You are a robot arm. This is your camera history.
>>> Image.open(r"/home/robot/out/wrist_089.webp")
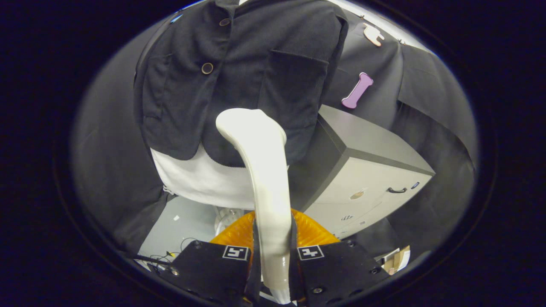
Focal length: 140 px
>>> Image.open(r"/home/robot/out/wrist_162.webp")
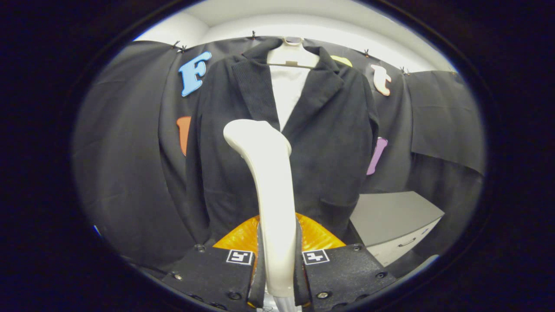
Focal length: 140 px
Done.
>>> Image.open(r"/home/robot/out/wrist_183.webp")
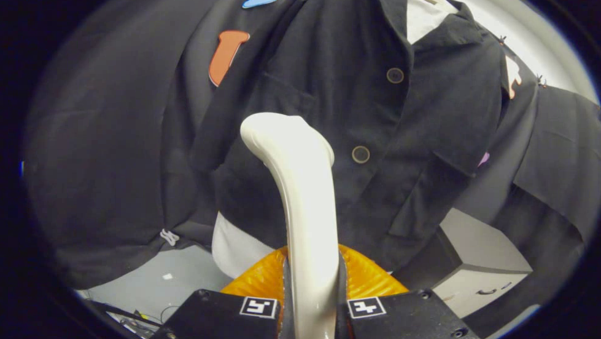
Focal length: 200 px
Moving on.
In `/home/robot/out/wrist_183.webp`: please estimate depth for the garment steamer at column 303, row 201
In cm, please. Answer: 11.3 centimeters or so.
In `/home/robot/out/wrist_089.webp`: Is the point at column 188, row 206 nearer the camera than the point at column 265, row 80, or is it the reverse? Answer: The point at column 265, row 80 is nearer the lens.
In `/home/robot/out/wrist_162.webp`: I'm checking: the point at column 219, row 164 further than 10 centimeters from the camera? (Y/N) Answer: Y
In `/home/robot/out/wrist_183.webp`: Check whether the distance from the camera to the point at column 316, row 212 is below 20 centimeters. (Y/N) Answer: Y
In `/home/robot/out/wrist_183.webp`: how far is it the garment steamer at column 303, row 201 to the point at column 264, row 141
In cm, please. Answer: roughly 4.9 centimeters
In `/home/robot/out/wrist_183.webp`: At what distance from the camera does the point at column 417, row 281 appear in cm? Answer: The camera is 25.1 centimeters from the point at column 417, row 281.
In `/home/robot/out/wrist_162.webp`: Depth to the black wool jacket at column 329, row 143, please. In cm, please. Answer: Maybe 24.6 centimeters.
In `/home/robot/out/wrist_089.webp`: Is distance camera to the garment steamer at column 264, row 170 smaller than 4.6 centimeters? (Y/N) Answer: N
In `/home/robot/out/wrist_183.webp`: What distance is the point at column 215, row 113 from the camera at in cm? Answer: 22.6 centimeters from the camera.
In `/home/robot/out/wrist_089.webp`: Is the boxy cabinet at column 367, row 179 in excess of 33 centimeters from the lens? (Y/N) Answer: N
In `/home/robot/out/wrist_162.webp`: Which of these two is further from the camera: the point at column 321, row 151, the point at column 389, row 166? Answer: It would be the point at column 389, row 166.
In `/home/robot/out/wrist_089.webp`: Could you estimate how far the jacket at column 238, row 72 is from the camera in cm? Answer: 16.7 centimeters or so.
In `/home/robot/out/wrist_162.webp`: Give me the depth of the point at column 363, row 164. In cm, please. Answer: It's 25.7 centimeters away.
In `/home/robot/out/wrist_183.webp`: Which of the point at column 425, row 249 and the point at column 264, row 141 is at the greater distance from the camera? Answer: The farther one is the point at column 425, row 249.
